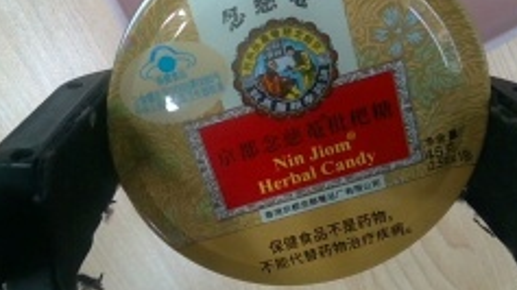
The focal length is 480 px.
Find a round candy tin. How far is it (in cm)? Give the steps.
Pixel: (297, 97)
Opposite edges: (110, 102), (485, 102)
Size in pixels = 485 - 110 = 375 px
Physical size: about 6.6 cm
Distance from the camera = focal length * physical size / size in pixels = 480 * 6.6 / 375 = 8.4 cm
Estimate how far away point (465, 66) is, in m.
0.082
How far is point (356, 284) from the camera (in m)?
0.306
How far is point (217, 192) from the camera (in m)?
0.085
